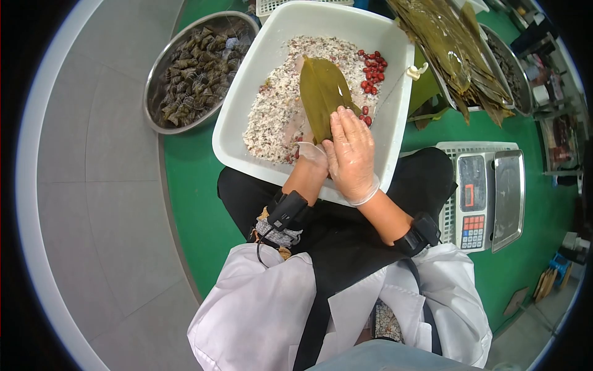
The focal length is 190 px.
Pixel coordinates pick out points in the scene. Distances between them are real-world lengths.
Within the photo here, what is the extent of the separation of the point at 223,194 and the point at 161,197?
32.09 inches

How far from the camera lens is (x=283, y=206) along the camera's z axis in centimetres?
29.5

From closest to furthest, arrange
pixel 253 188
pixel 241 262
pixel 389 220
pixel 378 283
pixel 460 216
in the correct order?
pixel 378 283, pixel 241 262, pixel 389 220, pixel 253 188, pixel 460 216

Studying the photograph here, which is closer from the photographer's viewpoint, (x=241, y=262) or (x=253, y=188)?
(x=241, y=262)

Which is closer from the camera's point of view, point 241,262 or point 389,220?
point 241,262

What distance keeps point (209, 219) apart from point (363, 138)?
96.0 cm

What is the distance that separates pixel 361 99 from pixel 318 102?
1.019ft

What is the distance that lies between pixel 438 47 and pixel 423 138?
0.535 m

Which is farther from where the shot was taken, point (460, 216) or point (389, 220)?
point (460, 216)

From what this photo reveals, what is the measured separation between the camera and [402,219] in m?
0.308

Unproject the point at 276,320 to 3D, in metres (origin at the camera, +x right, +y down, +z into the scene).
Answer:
(-0.035, 0.154, 0.172)

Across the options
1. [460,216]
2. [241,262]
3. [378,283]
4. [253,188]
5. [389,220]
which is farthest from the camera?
[460,216]

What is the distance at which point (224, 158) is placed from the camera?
0.393 meters

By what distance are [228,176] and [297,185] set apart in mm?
188

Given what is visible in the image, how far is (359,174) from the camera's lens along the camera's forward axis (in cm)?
29.1

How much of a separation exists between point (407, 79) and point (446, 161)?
22.9cm

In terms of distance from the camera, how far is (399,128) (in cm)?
35.9

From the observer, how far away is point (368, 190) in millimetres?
311

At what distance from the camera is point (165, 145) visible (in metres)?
0.916

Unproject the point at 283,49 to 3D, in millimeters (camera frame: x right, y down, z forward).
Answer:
(-76, -424, 488)

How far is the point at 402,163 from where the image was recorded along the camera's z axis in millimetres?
472

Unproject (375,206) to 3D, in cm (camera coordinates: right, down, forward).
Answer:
(11.6, 3.9, 31.3)

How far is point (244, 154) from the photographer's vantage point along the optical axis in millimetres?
475
